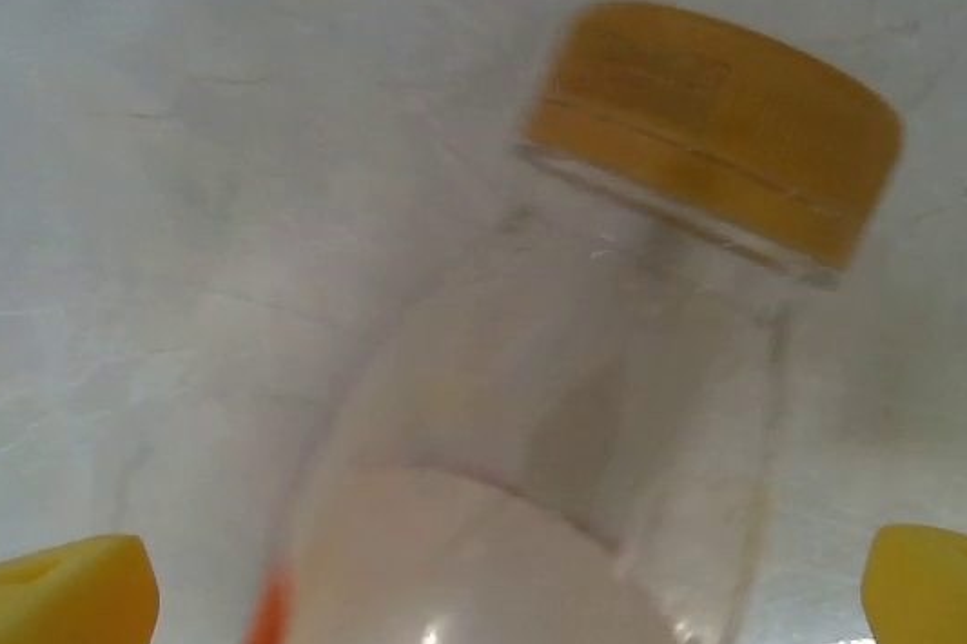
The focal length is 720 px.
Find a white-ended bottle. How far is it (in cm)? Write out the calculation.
Pixel: (525, 532)
Endpoints: (387, 345), (765, 483)
Span in the image = √((765 − 387)² + (483 − 345)²) = 402 px
True span ≈ 6.7 cm
Distance from the camera = focal length × true span / span in the image = 720 × 6.7 / 402 = 12.0 cm
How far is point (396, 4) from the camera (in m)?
0.112
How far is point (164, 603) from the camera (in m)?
0.154
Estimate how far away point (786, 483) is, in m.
0.112
